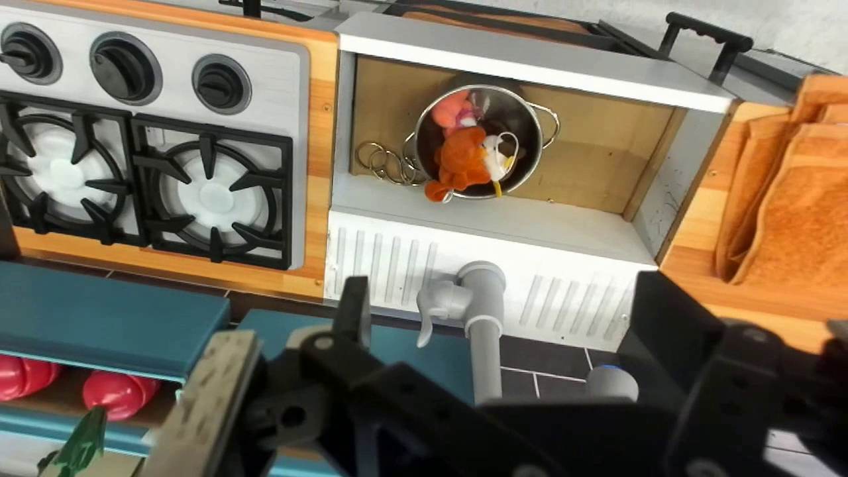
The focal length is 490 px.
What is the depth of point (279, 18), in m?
0.387
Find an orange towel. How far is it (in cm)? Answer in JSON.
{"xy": [796, 257], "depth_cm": 42.9}
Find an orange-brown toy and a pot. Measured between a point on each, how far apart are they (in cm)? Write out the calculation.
Orange-brown toy: at (464, 173), depth ≈ 45.4 cm
Pot: at (495, 95), depth ≈ 43.5 cm
Difference in the image plane ≈ 7.3 cm
Depth difference = 45.4 - 43.5 = 1.9 cm
Straight-line distance = √(difference in the image plane² + depth difference²) = √(7.3² + 1.9²) = 7.5 cm
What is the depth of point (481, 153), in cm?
45.8
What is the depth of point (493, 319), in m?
0.418
